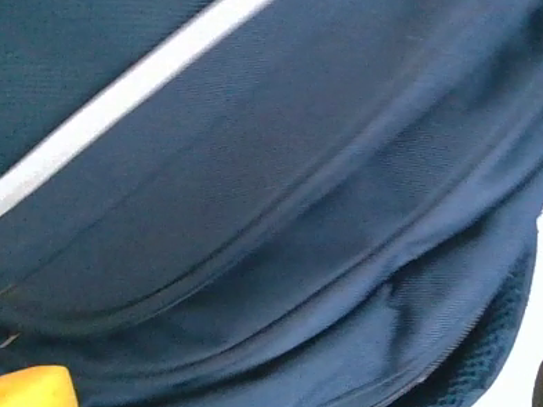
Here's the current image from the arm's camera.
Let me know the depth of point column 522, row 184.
0.188 m.
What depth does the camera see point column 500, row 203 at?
0.186 m.
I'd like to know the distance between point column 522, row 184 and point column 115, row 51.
0.145 m.
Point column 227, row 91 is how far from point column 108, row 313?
0.075 m.
